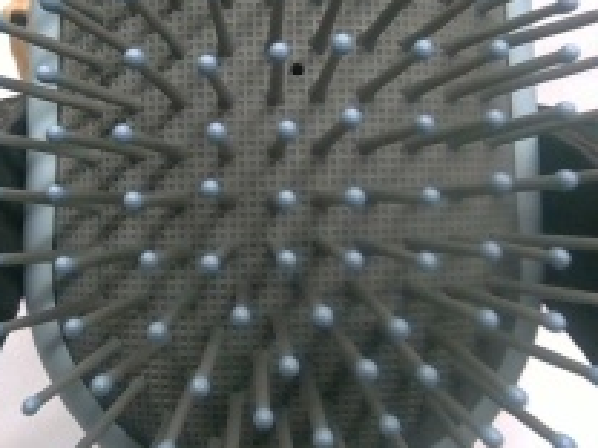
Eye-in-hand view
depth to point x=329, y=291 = 0.089 m
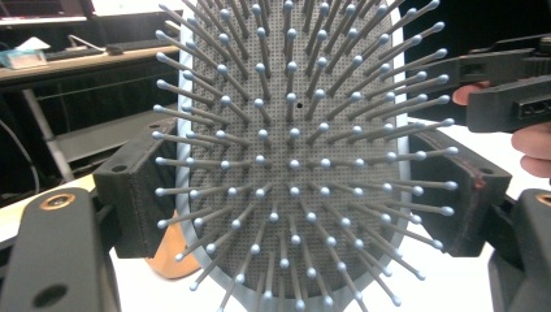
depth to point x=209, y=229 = 0.083 m
